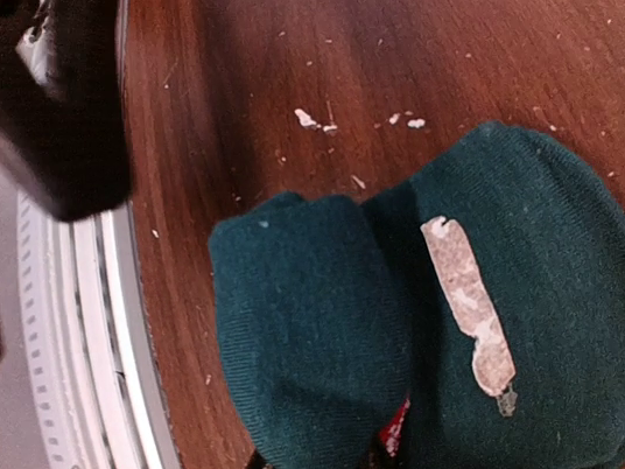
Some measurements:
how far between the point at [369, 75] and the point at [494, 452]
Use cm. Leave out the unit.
11.0
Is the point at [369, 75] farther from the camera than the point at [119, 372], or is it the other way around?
point at [119, 372]
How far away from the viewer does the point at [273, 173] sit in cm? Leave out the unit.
12.8
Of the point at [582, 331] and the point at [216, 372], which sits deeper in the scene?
point at [216, 372]
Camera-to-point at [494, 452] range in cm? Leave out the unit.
7.7
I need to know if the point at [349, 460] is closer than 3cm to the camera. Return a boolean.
False
